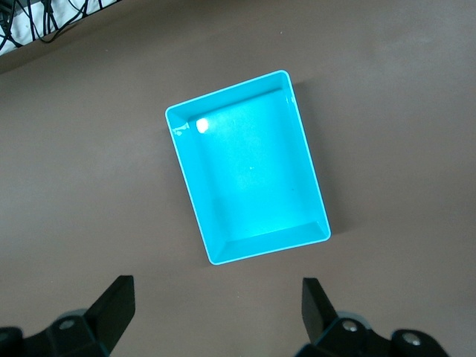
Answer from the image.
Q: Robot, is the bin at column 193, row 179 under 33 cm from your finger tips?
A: no
